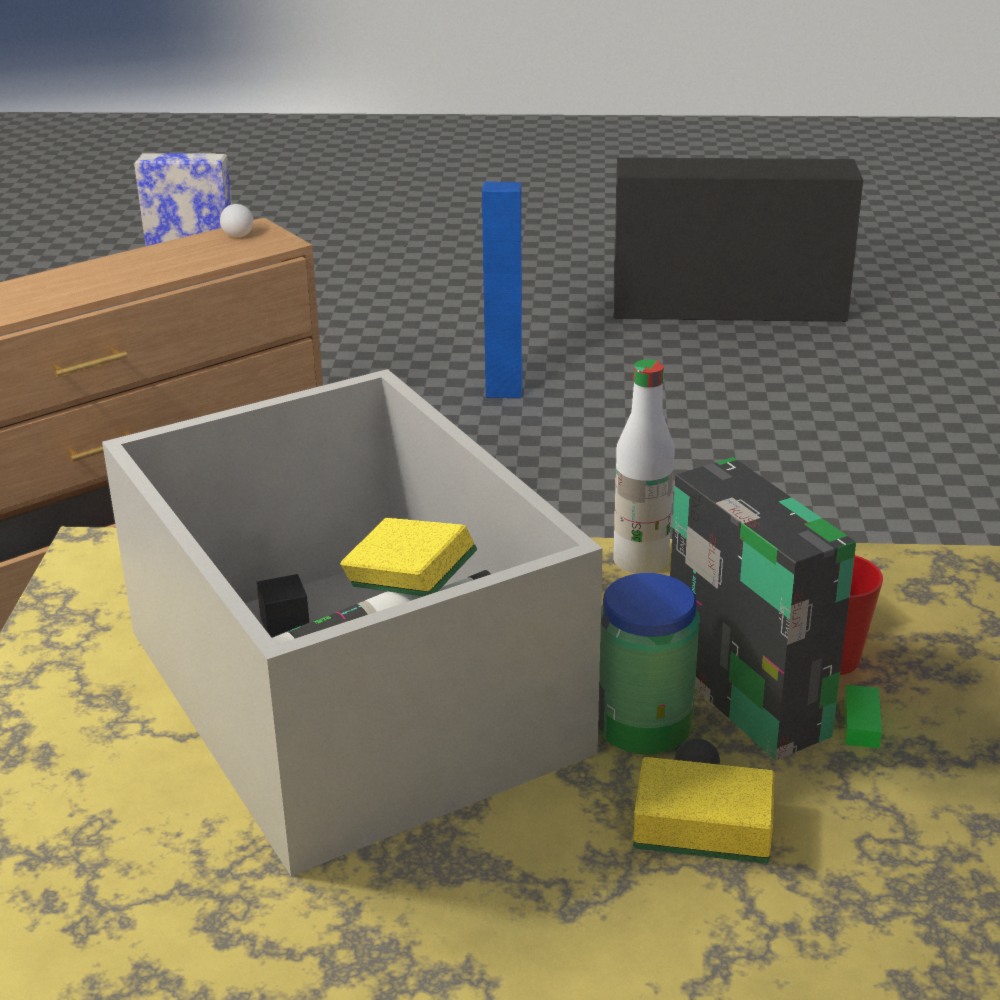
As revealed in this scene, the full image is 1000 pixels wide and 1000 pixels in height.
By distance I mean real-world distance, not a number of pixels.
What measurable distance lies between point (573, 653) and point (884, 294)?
3.251 metres

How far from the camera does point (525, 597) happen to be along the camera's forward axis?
1.266 meters

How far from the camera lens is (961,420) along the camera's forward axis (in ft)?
12.068

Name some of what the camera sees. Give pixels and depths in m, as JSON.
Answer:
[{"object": "block", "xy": [862, 716], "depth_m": 1.410}, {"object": "jar", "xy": [647, 663], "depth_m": 1.338}]

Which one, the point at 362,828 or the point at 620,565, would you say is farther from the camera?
the point at 620,565

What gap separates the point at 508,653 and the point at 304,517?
39.2 centimetres

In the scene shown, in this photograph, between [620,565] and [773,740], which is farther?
[620,565]

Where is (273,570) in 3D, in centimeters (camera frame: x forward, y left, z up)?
(160.8, 23.5, -7.3)

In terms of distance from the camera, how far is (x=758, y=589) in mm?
1338

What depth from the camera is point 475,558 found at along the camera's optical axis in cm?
148.6

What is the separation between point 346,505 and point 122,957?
0.562 m

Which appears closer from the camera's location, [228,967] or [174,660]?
[228,967]

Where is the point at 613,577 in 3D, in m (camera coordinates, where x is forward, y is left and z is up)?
(1.646, -0.121, -0.082)

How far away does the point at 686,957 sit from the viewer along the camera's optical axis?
1.190 meters

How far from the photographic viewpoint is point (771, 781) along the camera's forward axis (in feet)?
4.274

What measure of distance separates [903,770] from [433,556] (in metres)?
0.459

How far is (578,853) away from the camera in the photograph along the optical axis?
128.9 centimetres

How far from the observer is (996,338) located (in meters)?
4.072
